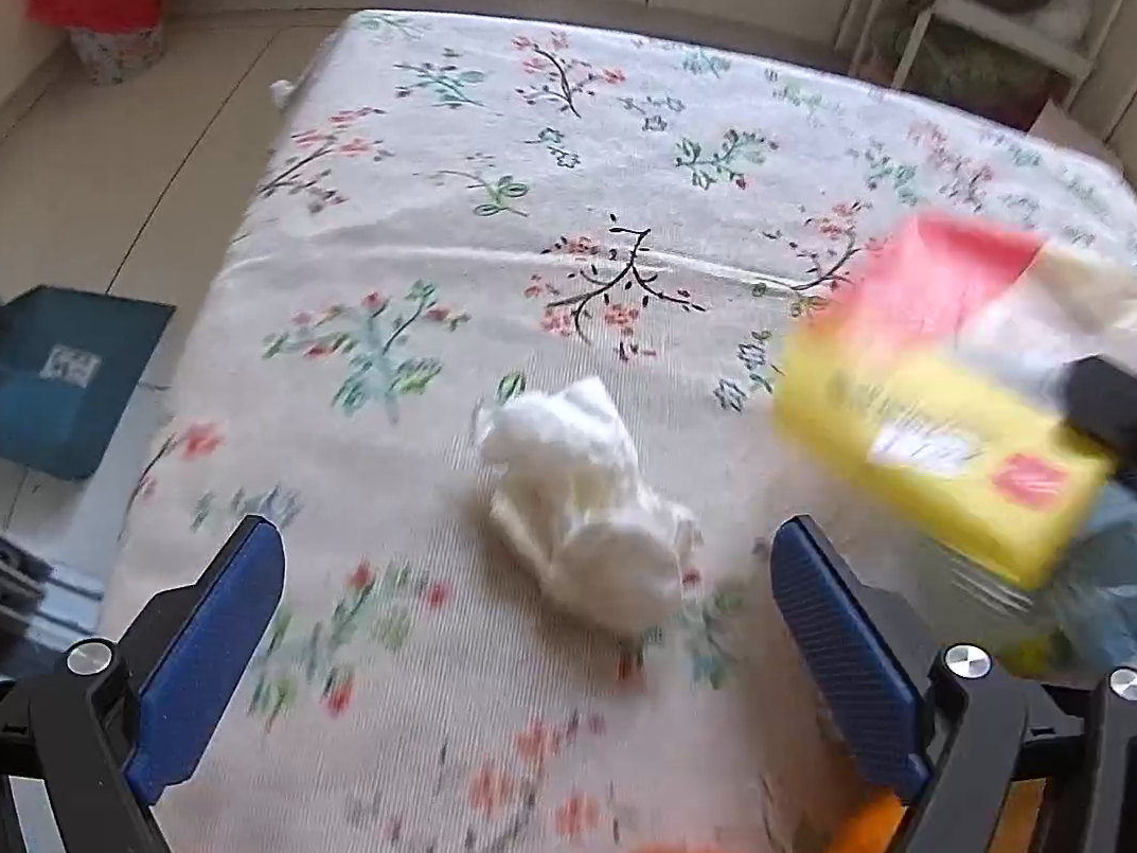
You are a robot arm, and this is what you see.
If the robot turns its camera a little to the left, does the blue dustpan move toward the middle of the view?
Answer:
yes
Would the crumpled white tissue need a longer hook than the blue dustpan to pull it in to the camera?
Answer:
no
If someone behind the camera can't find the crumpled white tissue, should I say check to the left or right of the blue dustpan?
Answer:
right
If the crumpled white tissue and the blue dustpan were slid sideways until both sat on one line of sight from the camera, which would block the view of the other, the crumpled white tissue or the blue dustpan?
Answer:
the crumpled white tissue
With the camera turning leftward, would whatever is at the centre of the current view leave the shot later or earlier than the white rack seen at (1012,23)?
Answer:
later
